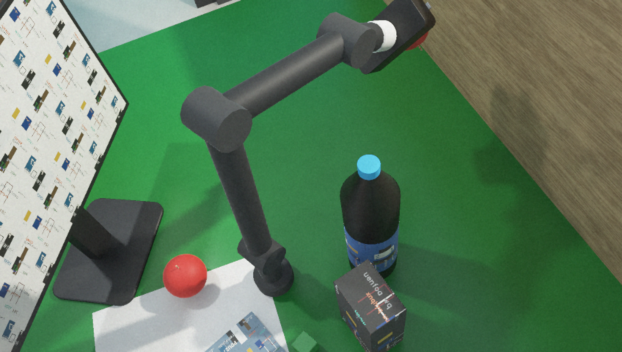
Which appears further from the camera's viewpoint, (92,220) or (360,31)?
(92,220)

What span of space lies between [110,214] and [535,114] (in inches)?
33.22

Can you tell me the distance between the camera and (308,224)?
38.04 inches

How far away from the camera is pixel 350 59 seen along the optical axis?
0.63 m

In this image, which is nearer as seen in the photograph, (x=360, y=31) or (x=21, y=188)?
(x=360, y=31)

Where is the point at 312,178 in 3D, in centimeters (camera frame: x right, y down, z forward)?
(0.4, 0.5, 102.2)

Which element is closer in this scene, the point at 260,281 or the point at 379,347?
the point at 379,347

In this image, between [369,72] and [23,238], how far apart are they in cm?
58.4

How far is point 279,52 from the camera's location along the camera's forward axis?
1238mm

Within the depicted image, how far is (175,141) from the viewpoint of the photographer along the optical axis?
3.681ft

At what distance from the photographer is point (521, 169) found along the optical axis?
3.197 feet

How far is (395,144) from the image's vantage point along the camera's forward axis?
1.04 meters

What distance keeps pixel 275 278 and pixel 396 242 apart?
220 mm

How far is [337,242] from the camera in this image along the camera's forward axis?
36.92 inches

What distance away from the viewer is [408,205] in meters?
0.96

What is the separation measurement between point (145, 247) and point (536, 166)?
0.77 m

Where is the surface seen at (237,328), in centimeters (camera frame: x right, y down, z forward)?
(-12.7, 26.4, 85.6)
